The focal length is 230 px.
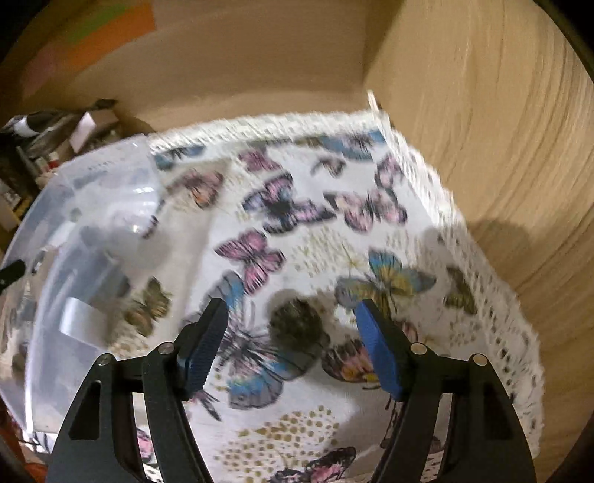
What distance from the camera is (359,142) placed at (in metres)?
0.26

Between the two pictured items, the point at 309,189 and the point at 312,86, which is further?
the point at 312,86

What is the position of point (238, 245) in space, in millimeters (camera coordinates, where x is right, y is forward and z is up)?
(-43, 181, 1)

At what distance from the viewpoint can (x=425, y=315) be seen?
130 mm

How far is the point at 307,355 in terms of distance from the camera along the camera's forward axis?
128 millimetres

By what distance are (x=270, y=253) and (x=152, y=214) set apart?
0.14m

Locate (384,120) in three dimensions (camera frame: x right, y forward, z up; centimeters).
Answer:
(11.0, 22.4, 14.9)

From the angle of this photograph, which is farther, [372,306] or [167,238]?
[167,238]

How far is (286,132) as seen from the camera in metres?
0.28

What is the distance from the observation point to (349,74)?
0.28 m

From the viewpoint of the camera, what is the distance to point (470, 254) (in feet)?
0.44

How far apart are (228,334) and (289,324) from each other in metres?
0.04

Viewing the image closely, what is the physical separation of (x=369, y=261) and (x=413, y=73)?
0.652ft

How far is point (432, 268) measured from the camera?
154 millimetres

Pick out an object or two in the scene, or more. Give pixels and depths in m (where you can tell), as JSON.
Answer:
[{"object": "bin", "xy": [74, 230]}, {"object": "butterfly cloth", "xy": [297, 230], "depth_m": 0.187}]

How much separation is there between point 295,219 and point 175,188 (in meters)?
0.14

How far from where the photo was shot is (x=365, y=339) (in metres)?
0.10
